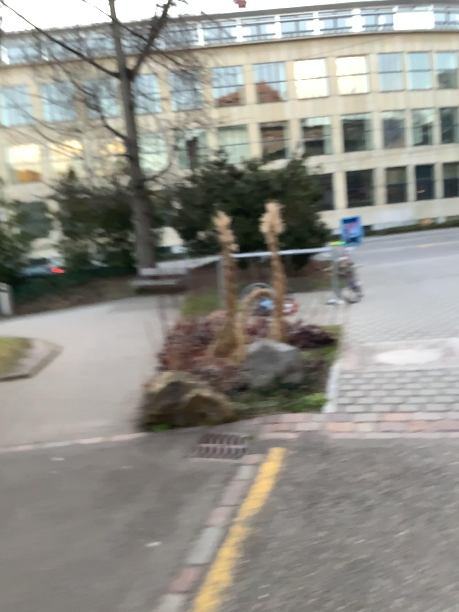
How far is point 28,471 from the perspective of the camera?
11.8 feet

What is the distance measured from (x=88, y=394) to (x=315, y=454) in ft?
7.83

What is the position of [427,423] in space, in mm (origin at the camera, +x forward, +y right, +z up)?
(3746, 1450, -901)

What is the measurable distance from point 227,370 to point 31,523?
2.43m

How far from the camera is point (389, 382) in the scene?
15.1 ft

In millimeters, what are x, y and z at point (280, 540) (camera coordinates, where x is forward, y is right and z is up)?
(2508, 250, -1173)

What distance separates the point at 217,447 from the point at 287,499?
3.16 ft

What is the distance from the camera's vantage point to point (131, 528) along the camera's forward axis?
2.75m

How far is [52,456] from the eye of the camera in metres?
3.80

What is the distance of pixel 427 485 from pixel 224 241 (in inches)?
111

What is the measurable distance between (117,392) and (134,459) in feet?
4.43

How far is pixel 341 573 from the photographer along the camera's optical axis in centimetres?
221

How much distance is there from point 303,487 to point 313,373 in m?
1.91

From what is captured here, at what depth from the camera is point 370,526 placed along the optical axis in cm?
254

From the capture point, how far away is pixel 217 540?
257 cm

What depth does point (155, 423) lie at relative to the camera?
14.0ft

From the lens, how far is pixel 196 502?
2.98 m

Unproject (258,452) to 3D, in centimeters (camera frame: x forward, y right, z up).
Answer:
(364, 21, -108)
